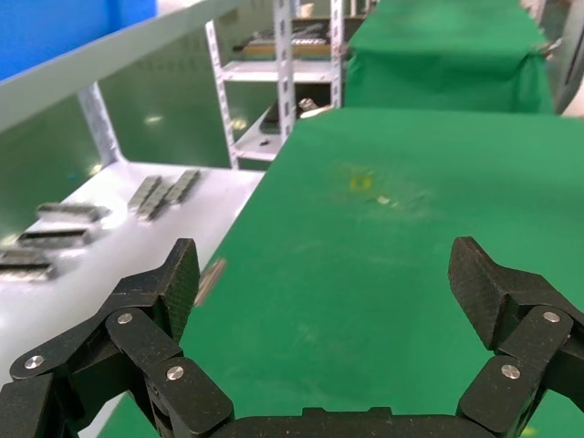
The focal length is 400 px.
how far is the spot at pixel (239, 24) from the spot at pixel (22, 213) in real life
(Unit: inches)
About 90.6 inches.
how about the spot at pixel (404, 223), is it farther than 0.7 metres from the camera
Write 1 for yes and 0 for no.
0
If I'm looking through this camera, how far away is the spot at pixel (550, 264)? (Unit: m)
About 0.457 metres.
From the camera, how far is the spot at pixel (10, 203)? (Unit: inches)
About 82.6 inches.
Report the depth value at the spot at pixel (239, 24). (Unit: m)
About 3.363 metres.
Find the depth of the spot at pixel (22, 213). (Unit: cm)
About 201.6 centimetres.
